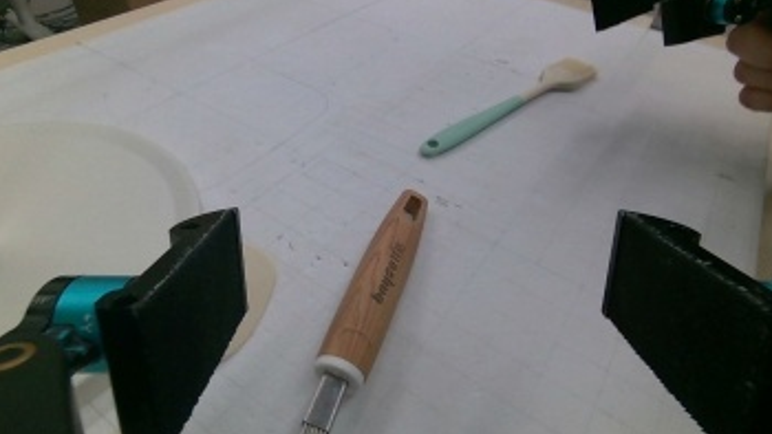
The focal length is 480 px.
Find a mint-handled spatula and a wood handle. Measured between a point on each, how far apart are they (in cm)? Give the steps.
Mint-handled spatula: at (565, 76), depth ≈ 39.5 cm
Wood handle: at (354, 335), depth ≈ 18.8 cm
Offset in the image plane ≈ 23.0 cm
Depth offset = 39.5 - 18.8 = 20.7 cm
Distance = sqrt(offset in the image plane^2 + depth offset^2) = sqrt(23.0^2 + 20.7^2) = 30.9 cm
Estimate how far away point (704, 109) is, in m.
0.386
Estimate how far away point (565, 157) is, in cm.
32.3
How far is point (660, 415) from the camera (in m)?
0.197
